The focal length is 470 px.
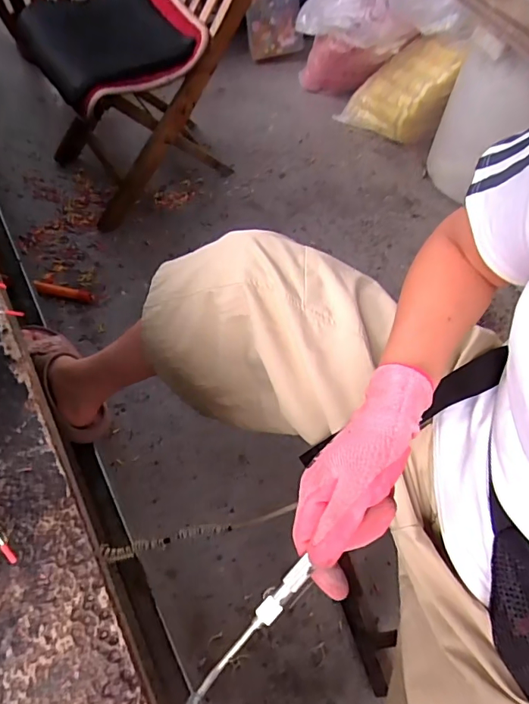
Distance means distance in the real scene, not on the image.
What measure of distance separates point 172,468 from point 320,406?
50.8cm

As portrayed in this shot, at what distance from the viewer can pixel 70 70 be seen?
933 mm

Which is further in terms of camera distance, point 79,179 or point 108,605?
point 79,179

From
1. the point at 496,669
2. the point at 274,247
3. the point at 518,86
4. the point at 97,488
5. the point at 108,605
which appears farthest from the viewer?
the point at 518,86

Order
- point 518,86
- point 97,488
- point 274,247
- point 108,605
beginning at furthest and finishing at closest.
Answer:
point 518,86 → point 97,488 → point 274,247 → point 108,605

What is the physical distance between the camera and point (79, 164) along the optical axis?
129.9 cm

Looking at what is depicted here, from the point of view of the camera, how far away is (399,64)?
134.7 centimetres

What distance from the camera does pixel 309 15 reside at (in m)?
1.302

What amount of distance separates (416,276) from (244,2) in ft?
2.986

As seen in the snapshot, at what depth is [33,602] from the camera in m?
0.330

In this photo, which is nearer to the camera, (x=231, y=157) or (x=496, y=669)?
(x=496, y=669)

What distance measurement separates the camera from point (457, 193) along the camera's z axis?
1.248m

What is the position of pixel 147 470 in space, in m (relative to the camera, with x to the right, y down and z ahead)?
(-0.231, 0.234, 0.927)

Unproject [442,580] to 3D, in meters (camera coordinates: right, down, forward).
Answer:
(0.158, 0.203, 0.416)

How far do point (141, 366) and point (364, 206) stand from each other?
0.901m

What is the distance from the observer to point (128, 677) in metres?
0.311

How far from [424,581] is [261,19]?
5.380 feet

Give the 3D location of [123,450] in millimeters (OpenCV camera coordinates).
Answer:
(-283, 199, 945)

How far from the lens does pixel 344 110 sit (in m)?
1.477

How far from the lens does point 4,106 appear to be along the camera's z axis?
1331 millimetres

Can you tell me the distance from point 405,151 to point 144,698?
1.518 m

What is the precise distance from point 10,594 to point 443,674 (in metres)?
0.357

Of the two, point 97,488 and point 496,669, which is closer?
point 496,669
